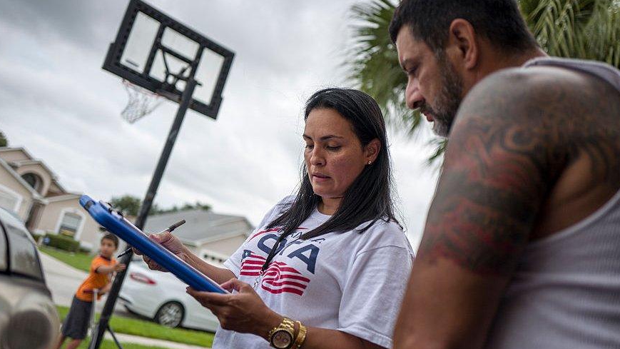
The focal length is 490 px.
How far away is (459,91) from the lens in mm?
1036

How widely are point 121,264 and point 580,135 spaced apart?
4887 mm

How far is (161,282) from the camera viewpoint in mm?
10101

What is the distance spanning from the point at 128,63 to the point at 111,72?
27cm

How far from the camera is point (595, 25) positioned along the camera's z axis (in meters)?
4.94

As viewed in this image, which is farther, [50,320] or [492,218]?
[50,320]

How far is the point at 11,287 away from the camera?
107 centimetres

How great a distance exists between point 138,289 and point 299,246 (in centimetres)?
929

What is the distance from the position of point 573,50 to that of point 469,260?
5.15m

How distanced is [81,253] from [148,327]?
31008 millimetres

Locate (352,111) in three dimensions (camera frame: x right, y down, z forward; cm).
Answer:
(17, -25, 191)

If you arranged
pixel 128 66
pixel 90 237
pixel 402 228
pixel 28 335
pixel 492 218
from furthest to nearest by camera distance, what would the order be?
pixel 90 237
pixel 128 66
pixel 402 228
pixel 28 335
pixel 492 218

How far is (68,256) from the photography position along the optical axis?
92.4 feet

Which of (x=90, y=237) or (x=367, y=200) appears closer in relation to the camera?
(x=367, y=200)

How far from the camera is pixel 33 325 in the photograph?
1102 mm

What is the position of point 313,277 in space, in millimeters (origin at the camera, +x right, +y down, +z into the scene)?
(11, 335, 1574)

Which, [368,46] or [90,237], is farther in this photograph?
[90,237]

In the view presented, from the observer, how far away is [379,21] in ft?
20.4

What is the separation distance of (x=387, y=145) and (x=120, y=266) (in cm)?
389

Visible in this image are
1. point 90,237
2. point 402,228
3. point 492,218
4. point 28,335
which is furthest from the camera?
point 90,237

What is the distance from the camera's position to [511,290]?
86 cm

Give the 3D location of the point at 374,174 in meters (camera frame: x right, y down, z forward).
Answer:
(0.26, 0.00, 1.91)

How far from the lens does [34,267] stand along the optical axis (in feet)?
3.95
